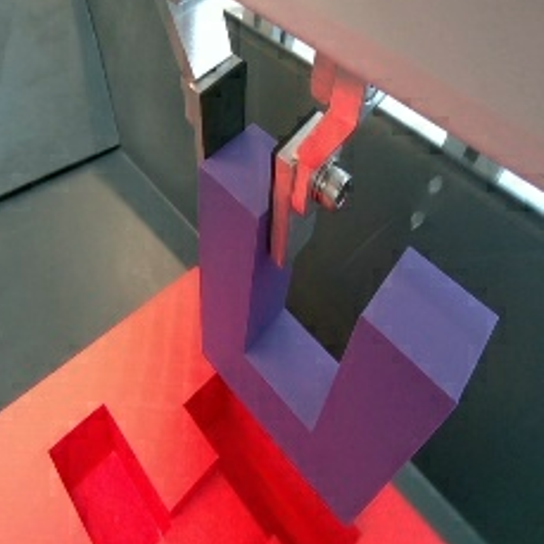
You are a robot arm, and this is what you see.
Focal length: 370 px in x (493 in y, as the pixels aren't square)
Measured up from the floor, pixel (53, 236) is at 0.0 inches.
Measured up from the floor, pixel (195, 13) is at 8.0 inches.
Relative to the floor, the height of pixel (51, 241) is 0.0 inches.
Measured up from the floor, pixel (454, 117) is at 8.5 inches.
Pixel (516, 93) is 8.7 inches above the floor.
